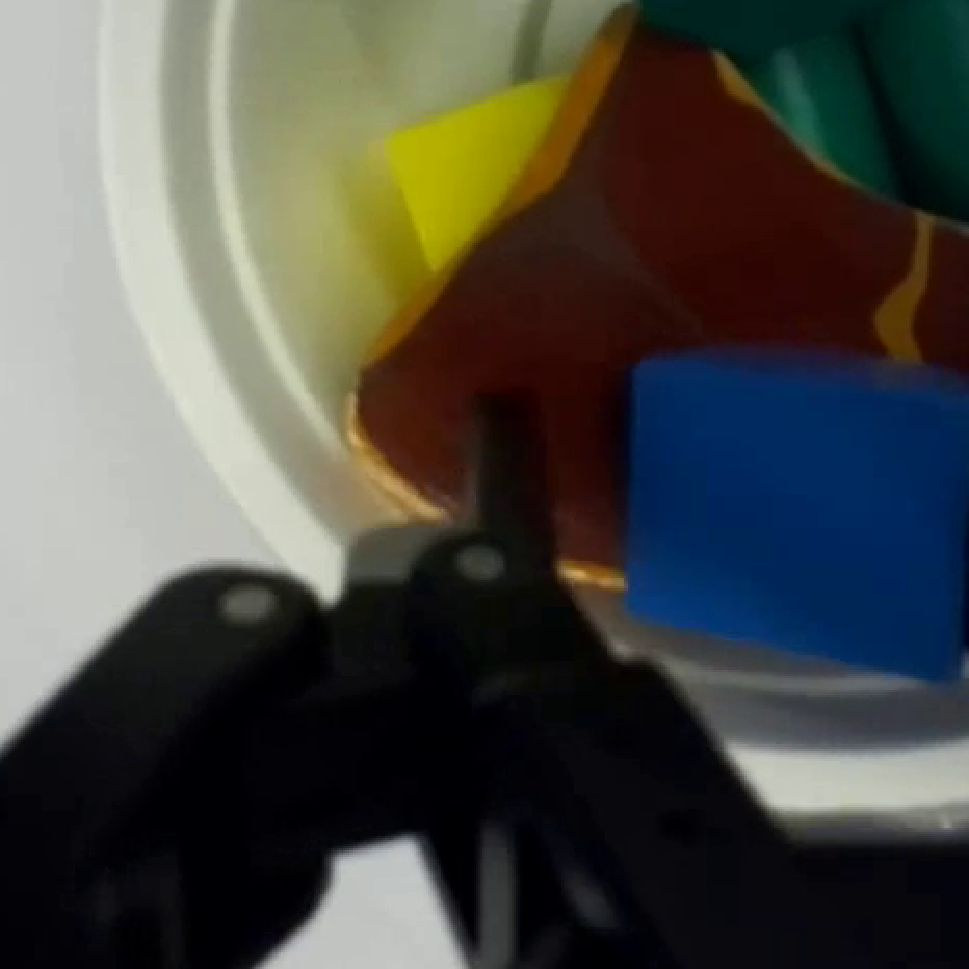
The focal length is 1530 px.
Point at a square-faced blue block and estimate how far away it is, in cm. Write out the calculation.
Pixel: (797, 450)
Edge pixels: (629, 494), (966, 526)
Apparent size = √((966 − 629)² + (526 − 494)²) = 339 px
Physical size ≈ 3.4 cm
Depth = focal length × physical size ÷ apparent size = 1530 × 3.4 ÷ 339 = 15.3 cm
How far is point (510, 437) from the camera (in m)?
0.15
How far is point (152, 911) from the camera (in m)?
0.09
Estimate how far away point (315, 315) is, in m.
0.19
